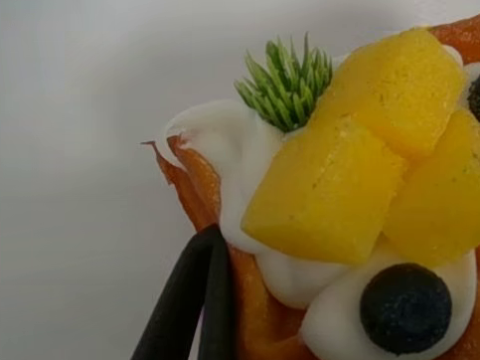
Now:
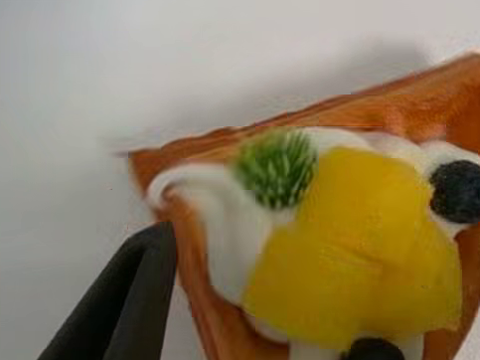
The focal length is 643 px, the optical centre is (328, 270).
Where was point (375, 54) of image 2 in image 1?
hidden
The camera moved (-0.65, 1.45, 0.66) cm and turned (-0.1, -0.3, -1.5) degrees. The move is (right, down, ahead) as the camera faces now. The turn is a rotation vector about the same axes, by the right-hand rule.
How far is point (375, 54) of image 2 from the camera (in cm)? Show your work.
In image 1: hidden, so can't triangulate
Depth ≈ 16.9 cm
